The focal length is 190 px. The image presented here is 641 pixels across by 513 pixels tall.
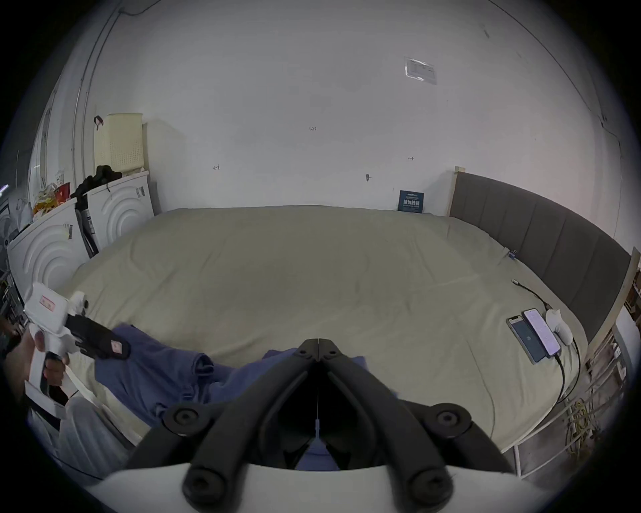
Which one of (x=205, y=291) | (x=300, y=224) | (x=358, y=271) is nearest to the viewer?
(x=205, y=291)

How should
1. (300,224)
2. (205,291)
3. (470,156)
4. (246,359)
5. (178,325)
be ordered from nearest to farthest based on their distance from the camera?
1. (246,359)
2. (178,325)
3. (205,291)
4. (300,224)
5. (470,156)

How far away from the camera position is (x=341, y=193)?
3.670ft

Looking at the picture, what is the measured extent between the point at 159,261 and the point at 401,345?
2.351ft

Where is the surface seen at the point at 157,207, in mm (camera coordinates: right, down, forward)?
(-1358, -409, 1163)

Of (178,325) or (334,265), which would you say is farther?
(334,265)

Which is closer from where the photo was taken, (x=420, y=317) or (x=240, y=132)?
(x=420, y=317)

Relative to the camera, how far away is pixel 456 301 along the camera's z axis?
1.204 ft

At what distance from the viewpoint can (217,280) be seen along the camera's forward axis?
0.420 meters

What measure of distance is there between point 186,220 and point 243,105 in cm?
77.7

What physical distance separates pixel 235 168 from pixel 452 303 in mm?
1279

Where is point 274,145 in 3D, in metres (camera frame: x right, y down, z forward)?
(-0.273, -0.667, 0.988)

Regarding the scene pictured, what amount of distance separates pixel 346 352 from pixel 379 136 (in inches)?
44.42

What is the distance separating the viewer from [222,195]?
1.135 meters

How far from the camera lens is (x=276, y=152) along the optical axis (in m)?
1.009

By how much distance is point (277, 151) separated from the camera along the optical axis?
1007 mm

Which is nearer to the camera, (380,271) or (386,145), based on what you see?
(380,271)

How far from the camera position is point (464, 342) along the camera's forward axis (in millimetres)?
273

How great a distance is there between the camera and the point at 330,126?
36.56 inches

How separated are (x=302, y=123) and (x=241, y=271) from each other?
93.8 centimetres

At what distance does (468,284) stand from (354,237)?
39.7 cm

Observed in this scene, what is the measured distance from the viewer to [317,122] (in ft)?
3.015

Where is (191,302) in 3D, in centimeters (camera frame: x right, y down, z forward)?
(-28.1, 10.0, 34.6)
